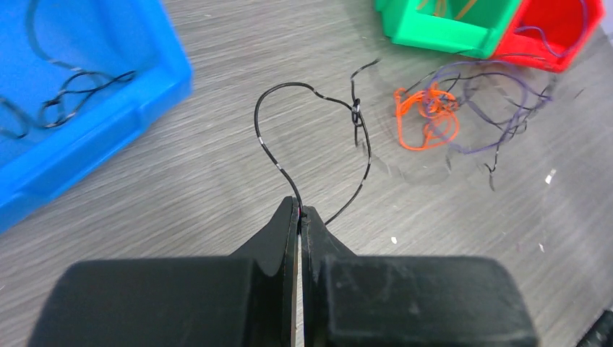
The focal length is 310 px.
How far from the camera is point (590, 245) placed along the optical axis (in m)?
0.360

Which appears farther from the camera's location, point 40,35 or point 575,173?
point 575,173

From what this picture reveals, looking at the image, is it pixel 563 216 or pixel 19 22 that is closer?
pixel 19 22

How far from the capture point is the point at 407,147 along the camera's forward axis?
1.001 ft

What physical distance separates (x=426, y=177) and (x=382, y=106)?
82 millimetres

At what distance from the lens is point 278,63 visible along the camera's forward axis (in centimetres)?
28.0

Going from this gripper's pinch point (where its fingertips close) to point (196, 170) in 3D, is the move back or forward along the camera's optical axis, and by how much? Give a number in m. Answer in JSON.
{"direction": "forward", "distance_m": 0.086}

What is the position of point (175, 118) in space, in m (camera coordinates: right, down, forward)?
(-0.100, -0.043, 0.238)

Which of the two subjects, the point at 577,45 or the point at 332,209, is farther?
the point at 577,45

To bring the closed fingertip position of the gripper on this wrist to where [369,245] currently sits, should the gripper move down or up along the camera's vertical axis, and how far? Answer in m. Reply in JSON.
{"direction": "down", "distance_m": 0.043}

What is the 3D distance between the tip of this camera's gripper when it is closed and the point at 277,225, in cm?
4.0

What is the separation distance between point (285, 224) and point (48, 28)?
0.240m

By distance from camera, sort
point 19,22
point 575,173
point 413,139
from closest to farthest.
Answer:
point 19,22
point 413,139
point 575,173

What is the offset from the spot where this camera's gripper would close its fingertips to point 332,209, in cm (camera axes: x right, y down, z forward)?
(2.5, 1.1, 11.5)

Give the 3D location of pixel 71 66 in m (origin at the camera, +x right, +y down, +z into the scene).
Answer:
(-0.166, -0.077, 0.219)

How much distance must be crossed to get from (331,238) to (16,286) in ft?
0.676

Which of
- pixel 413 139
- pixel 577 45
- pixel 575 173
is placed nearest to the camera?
pixel 413 139

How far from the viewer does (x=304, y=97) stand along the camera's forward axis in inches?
11.04

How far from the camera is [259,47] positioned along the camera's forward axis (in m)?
0.277

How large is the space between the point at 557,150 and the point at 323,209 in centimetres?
32.3

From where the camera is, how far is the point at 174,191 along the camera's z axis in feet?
0.743

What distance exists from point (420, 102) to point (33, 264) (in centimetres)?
34.2

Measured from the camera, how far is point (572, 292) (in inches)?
13.09

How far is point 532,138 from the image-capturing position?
0.370m

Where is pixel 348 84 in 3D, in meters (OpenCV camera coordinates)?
(0.040, -0.086, 0.300)

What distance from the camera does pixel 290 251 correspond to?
8.8 centimetres

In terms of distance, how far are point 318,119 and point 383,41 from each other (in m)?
0.124
